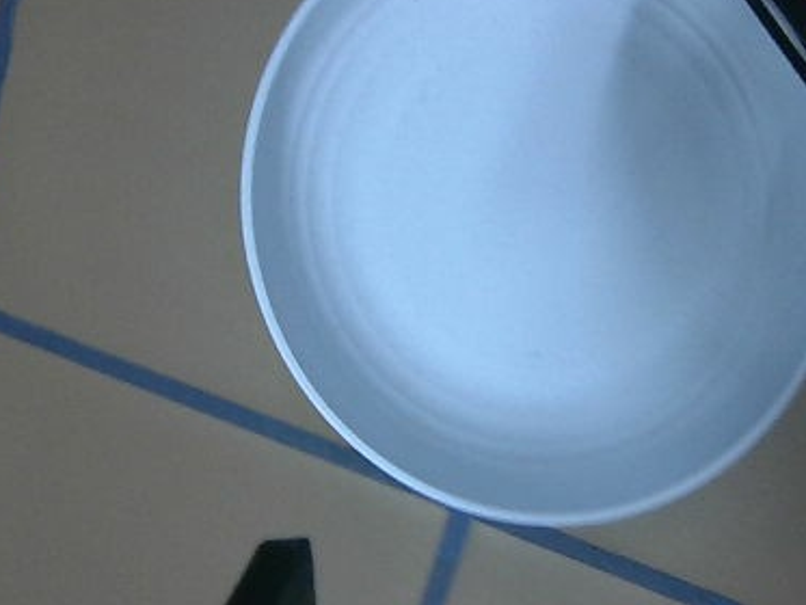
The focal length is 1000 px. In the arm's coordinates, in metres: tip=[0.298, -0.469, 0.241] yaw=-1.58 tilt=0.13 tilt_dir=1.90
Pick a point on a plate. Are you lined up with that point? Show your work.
Plate: pixel (547, 197)
Where the gripper would land: (645, 263)
Gap right in the picture ≈ -0.035 m
Gap up in the picture ≈ 0.025 m
Picture right, in the arm's axes = (cos(yaw), sin(yaw)) = (cos(-1.58), sin(-1.58)) = (-0.009, -1.000)
Picture up, in the arm's axes = (-sin(yaw), cos(yaw)) = (1.000, -0.009)
Move = gap right × picture right + gap up × picture up = -0.035 × (-0.009, -1.000) + 0.025 × (1.000, -0.009) = (0.025, 0.035) m
Goal = tip + move = (0.298, -0.469) + (0.025, 0.035) = (0.323, -0.434) m
Length of the move = √(0.025² + 0.035²) = 0.043 m
Lined up (within 0.02 m)? 0.043 ≥ 0.02, so no
